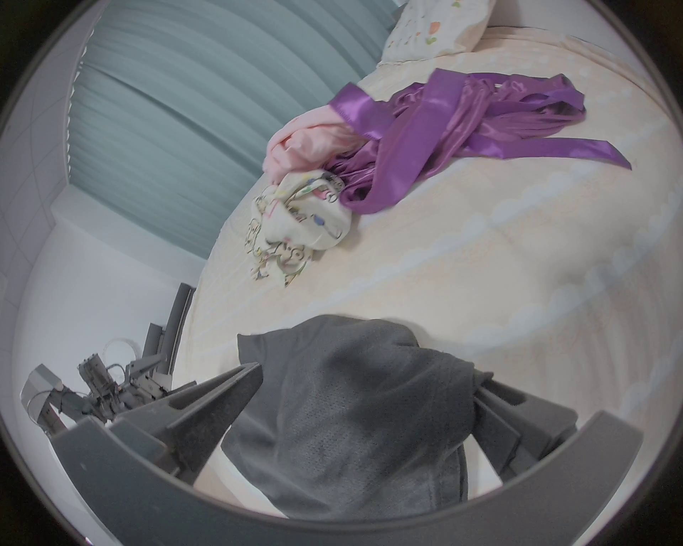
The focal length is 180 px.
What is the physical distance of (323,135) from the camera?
0.19 m

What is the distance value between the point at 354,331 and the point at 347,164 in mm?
197

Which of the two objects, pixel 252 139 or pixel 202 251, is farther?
pixel 202 251

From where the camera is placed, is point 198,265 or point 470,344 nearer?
point 470,344

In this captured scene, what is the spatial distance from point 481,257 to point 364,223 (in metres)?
0.13

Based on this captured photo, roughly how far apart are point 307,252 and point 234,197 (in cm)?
184.2

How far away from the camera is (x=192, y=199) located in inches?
59.86

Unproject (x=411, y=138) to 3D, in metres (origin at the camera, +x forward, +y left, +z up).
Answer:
(0.151, -0.069, 0.134)

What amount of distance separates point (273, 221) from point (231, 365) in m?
0.29

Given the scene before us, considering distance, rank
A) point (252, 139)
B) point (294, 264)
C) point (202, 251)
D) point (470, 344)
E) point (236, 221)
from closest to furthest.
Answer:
point (470, 344), point (294, 264), point (236, 221), point (252, 139), point (202, 251)

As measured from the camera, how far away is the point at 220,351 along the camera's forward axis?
0.36 meters

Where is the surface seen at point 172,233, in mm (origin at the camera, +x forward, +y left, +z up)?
(1837, 2179, 518)

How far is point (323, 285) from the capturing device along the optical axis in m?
0.21

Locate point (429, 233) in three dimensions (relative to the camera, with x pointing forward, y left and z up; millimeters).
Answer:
(147, -76, 34)

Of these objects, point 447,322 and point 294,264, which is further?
point 294,264

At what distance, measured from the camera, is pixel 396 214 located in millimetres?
181

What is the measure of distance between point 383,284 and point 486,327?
8.7cm

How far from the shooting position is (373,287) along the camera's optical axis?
16.4cm

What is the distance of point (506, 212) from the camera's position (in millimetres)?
106

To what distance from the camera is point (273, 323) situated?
0.819ft

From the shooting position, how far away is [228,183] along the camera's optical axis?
144.4 cm

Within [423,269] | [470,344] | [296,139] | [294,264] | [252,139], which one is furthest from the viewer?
[252,139]

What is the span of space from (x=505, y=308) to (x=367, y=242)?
13.6 cm
